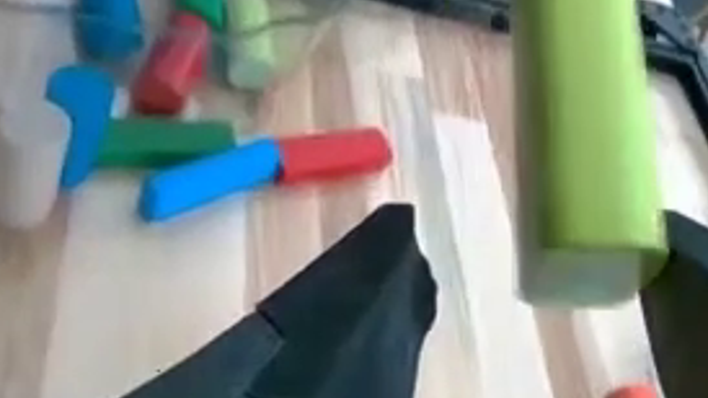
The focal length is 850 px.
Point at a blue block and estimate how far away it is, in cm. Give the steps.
Pixel: (182, 187)
Edge pixels: (141, 202), (276, 157)
Apparent span = √((276 - 141)² + (202 - 157)²) = 142 px
True span ≈ 7.5 cm
Distance from the camera = focal length × true span / apparent span = 850 × 7.5 / 142 = 44.9 cm
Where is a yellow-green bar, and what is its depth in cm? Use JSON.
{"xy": [590, 192], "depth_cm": 9.5}
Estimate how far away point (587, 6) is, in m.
0.106
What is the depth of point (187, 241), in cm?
43.2
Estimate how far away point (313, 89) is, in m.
0.549
